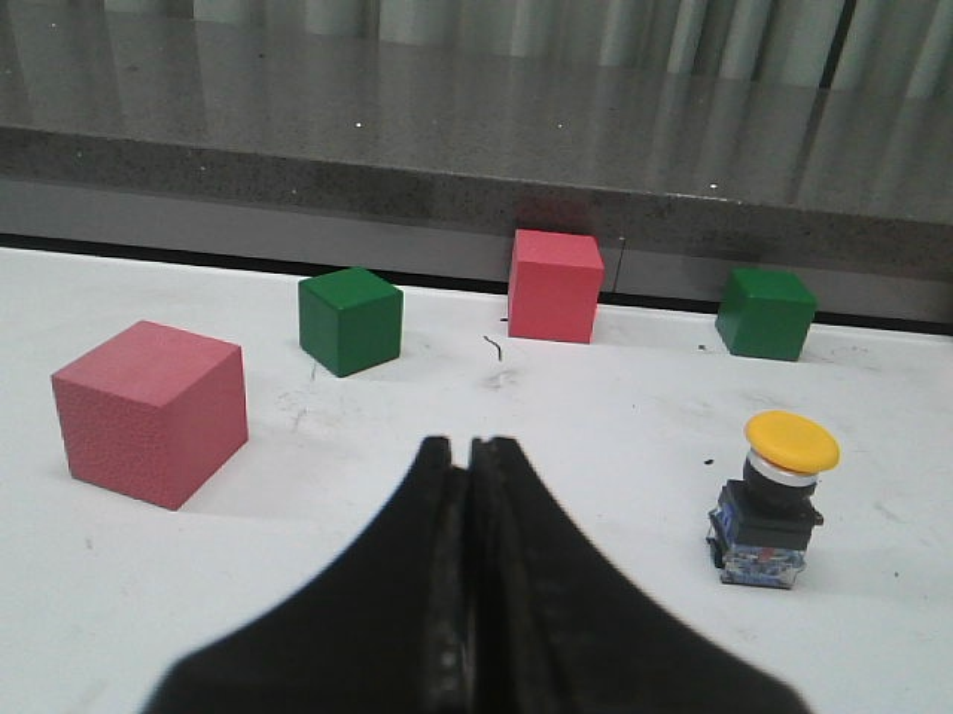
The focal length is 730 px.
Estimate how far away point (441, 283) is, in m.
0.590
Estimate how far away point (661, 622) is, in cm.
6.9
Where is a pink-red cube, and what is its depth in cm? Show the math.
Location: (151, 405)
Endpoints: (52, 387), (245, 438)
Size in pixels = sqrt((245 - 52)^2 + (438 - 387)^2) = 200 px
Physical size ≈ 9.3 cm
Distance = focal length * physical size / size in pixels = 730 * 9.3 / 200 = 33.9 cm
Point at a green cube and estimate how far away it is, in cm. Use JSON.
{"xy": [349, 308], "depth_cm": 43.6}
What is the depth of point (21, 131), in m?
0.532
